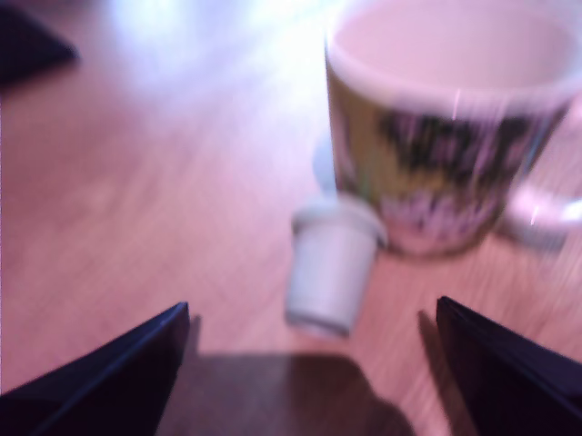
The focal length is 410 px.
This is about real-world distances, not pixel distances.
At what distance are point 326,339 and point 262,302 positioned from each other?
0.03m

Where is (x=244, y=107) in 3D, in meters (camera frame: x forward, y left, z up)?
(0.242, 0.027, 0.065)

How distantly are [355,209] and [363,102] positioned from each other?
0.123 feet

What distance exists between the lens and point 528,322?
14.6 cm

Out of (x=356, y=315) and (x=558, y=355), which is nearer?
(x=558, y=355)

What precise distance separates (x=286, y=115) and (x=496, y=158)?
137 mm

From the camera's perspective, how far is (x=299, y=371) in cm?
14.0

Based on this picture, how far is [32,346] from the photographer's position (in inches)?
5.99

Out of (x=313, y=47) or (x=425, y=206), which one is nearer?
(x=425, y=206)

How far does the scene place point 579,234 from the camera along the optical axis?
16.8 centimetres

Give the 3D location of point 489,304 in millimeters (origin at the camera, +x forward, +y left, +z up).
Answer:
(151, -73, -32)

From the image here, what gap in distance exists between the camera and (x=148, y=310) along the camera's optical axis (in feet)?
0.52

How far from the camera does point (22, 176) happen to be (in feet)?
0.70

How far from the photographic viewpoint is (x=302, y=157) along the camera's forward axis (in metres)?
0.21

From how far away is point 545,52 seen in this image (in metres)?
0.14

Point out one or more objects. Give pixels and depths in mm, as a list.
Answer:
- coffee cup (446,126): 111 mm
- grey-silver coffee capsule (331,263): 133 mm

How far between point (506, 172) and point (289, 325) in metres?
0.09

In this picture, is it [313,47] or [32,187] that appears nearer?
[32,187]
